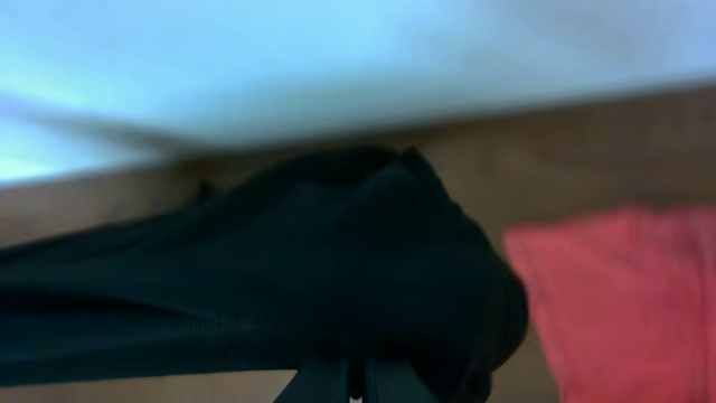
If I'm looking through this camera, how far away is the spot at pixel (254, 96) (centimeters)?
approximately 46.5 centimeters

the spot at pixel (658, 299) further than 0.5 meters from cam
nope

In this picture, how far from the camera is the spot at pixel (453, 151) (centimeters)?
approximately 49.8 centimeters

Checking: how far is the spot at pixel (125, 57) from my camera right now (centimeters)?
approximately 39.7 centimeters

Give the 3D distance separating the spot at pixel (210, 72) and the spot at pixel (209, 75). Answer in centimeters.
approximately 0.8 centimeters

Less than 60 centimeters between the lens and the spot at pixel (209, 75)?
yep

